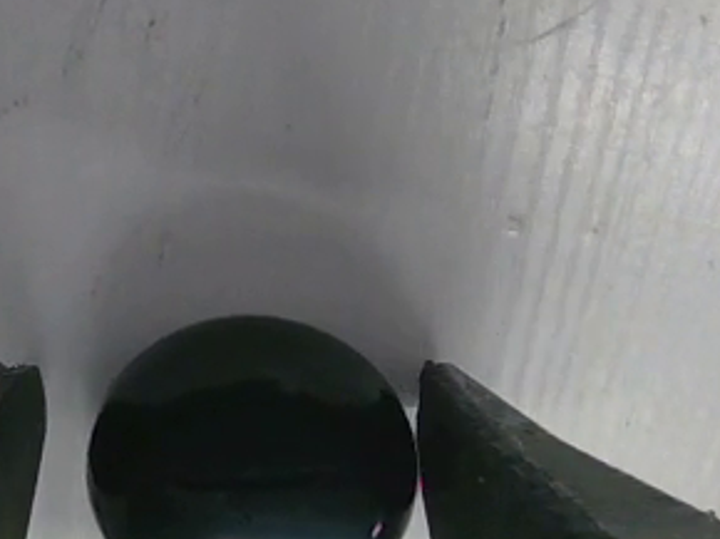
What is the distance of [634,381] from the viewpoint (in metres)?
0.154

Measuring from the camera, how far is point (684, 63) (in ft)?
0.443

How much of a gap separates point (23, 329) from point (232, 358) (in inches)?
1.32

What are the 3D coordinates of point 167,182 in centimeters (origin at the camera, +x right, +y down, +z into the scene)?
(-2.7, -1.2, 13.6)

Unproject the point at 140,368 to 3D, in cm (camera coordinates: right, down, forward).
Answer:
(-3.2, 1.4, 13.8)

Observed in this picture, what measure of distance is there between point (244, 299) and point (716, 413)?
0.074 metres

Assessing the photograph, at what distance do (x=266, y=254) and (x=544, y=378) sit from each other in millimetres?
47

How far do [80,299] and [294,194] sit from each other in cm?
3.6

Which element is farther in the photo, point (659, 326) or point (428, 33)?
point (659, 326)

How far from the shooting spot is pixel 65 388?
148mm

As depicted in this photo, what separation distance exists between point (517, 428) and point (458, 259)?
3.5cm

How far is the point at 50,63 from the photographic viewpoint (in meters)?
0.128

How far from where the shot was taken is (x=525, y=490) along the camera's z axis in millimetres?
97

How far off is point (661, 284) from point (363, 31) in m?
0.057

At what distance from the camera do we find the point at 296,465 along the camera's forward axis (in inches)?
5.43

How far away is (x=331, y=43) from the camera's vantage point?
13.0 centimetres

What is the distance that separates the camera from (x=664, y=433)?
6.23 inches

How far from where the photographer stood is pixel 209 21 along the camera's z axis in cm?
12.7

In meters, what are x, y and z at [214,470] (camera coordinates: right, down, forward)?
(-0.021, 0.029, 0.137)
